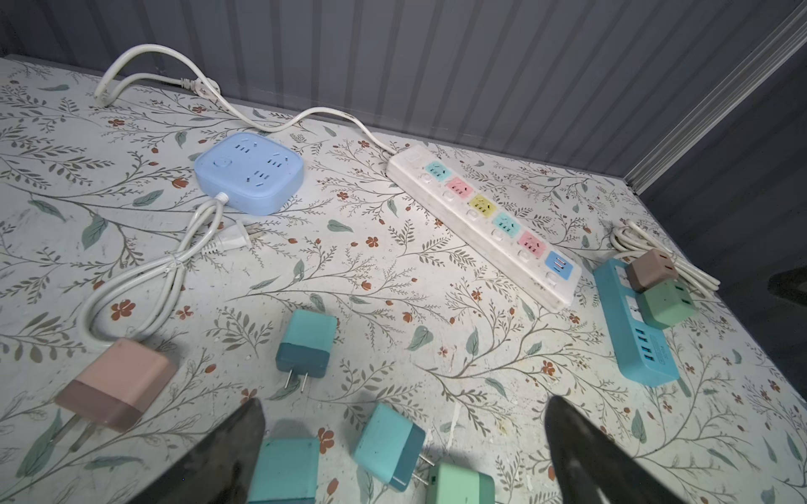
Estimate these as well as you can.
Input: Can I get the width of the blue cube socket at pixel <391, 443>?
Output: approximately 1.8 inches
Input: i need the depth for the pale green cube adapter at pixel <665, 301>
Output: approximately 13.3 inches
